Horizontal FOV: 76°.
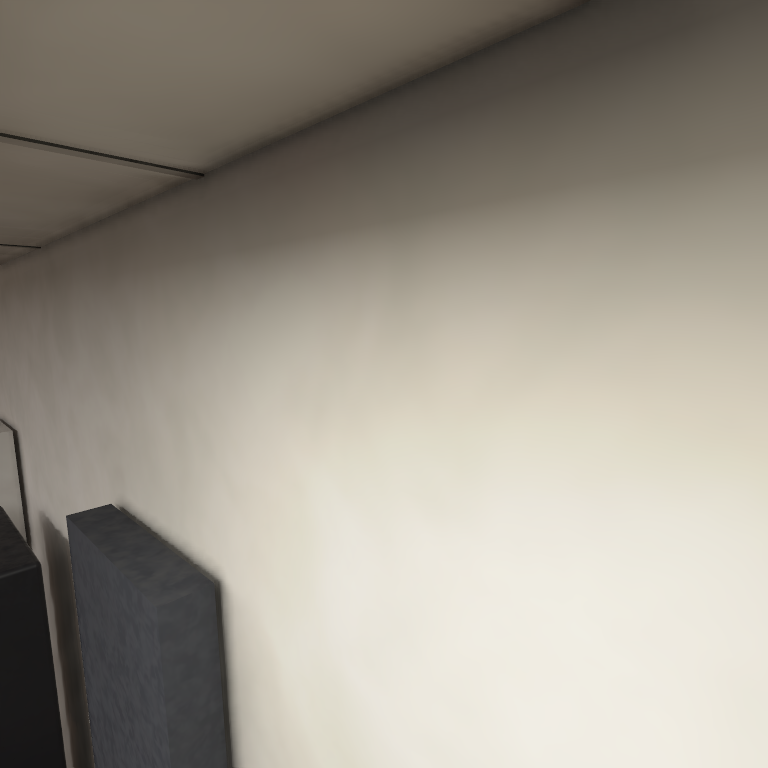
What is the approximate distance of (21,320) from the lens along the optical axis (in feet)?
7.193

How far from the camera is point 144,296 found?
117.6 centimetres

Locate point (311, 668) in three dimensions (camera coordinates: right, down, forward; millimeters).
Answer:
(-127, 497, 848)

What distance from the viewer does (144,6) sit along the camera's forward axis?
417 mm

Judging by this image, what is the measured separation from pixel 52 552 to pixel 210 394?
6.412ft

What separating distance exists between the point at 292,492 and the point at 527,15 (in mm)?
707

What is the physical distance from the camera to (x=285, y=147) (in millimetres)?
732

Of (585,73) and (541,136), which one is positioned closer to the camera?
(585,73)

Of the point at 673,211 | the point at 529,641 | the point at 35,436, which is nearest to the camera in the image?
the point at 673,211

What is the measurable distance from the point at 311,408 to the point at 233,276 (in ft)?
1.001

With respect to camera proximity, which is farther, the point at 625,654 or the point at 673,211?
the point at 625,654

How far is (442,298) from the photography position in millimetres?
563

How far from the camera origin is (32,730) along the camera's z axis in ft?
5.837

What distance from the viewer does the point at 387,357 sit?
0.635m

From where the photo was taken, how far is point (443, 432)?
1.919ft

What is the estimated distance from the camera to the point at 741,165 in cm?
36.1

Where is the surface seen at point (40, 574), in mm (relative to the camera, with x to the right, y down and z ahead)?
(-1243, 689, 1757)

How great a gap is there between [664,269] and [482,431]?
23.9cm

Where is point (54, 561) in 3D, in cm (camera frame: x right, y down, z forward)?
(-156.0, 84.0, 229.9)

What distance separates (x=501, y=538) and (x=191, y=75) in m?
0.620

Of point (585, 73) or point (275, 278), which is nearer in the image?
point (585, 73)

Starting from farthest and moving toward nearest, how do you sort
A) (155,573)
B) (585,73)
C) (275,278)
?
(155,573) → (275,278) → (585,73)

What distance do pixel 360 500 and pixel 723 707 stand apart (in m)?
0.448
